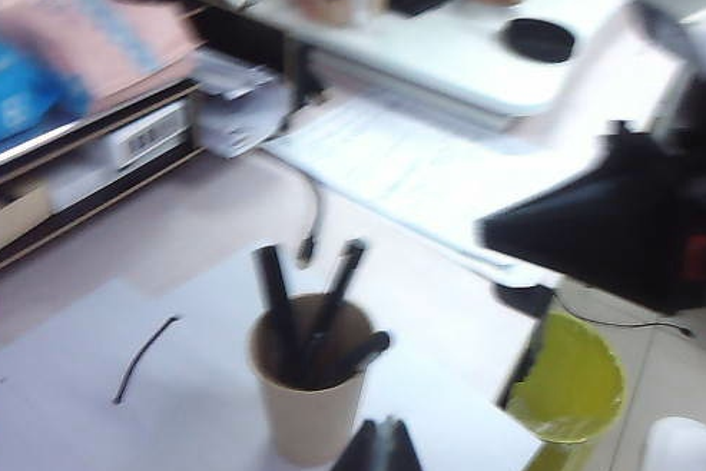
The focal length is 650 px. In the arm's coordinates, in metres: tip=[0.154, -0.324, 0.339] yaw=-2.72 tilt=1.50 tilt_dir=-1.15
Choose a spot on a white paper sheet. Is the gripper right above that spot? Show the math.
White paper sheet: at (182, 453)
Going straight down, the gripper lands: below the image
Gap right in the image ≈ -0.135 m
Gap up in the image ≈ 0.193 m
Image right, in the arm's axes = (cos(yaw), sin(yaw)) = (cos(-2.72), sin(-2.72)) = (-0.912, -0.409)
Image up, in the arm's axes = (-sin(yaw), cos(yaw)) = (0.409, -0.912)
Move = gap right × image right + gap up × image up = -0.135 × (-0.912, -0.409) + 0.193 × (0.409, -0.912) = (0.202, -0.121) m
New position = tip + move = (0.154, -0.324) + (0.202, -0.121) = (0.356, -0.445) m
Length of the move = √(0.202² + (-0.121)²) = 0.235 m
Lined up (within 0.02 m)? 0.235 ≥ 0.02, so no
